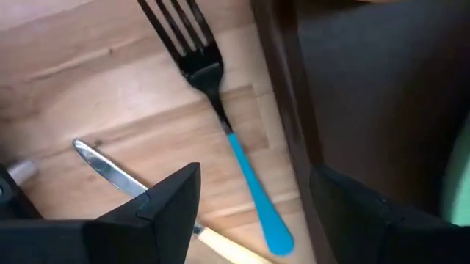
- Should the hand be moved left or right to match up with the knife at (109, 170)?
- Left.
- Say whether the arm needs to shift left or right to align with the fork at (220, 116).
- Left.
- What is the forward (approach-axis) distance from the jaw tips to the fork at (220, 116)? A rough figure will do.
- 4 centimeters.
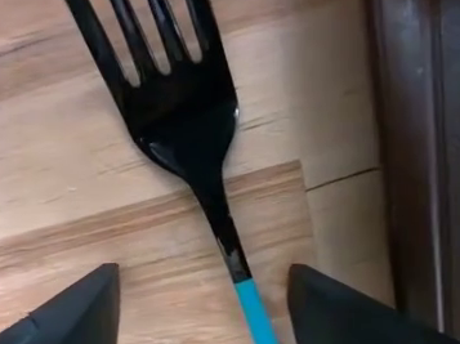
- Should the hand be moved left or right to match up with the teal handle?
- Right.
